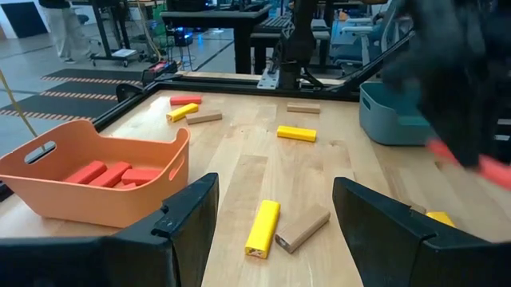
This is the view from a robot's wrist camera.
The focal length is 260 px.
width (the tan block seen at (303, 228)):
0.9in.
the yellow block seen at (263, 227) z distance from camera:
11.9in.
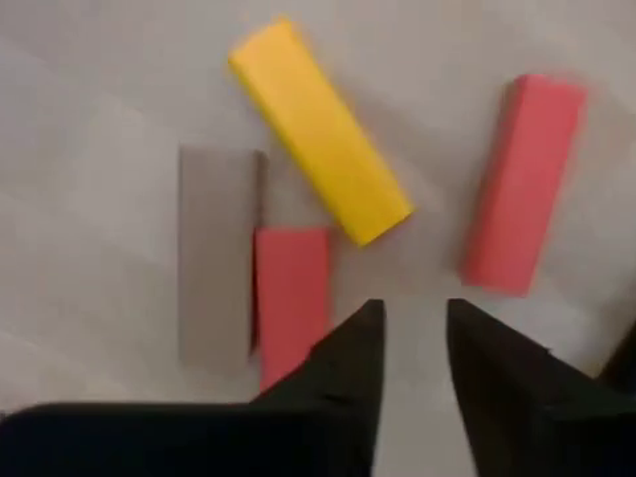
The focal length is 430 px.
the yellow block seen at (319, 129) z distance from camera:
5.4in.
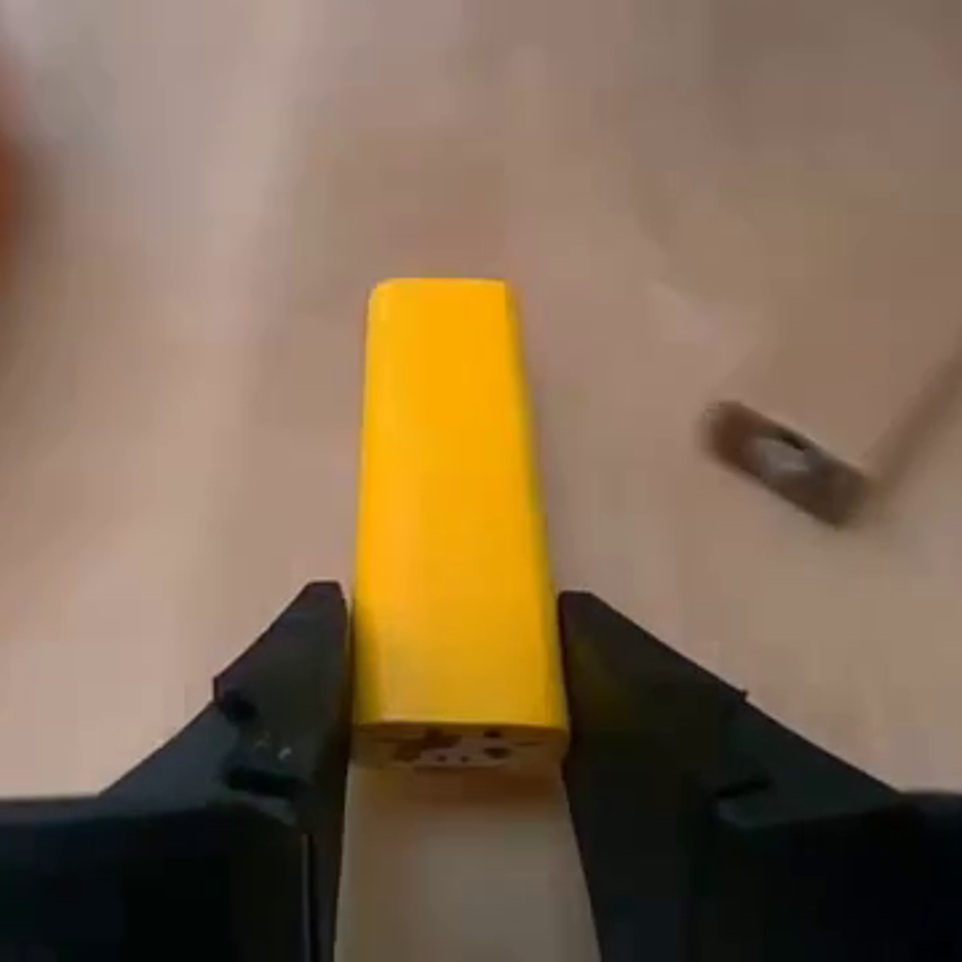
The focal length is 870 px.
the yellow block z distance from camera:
4.0in.
